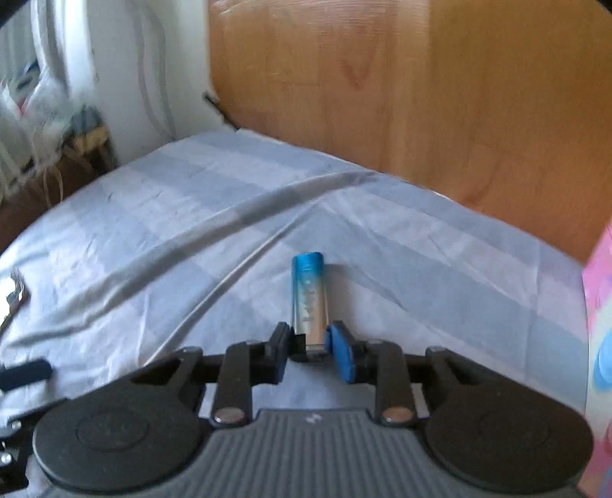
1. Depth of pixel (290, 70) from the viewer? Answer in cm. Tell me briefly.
Roughly 29.1 cm from the viewpoint.
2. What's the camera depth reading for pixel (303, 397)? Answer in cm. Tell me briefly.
About 13.5 cm from the camera.
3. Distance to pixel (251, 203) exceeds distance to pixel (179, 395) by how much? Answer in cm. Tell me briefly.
Depth difference is 19.5 cm.
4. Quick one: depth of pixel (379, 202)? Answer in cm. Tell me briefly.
The camera is 26.3 cm from pixel (379, 202).
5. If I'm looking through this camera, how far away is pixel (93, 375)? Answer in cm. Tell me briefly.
Approximately 13.6 cm.
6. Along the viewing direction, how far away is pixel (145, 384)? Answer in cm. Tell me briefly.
Somewhere near 6.3 cm.
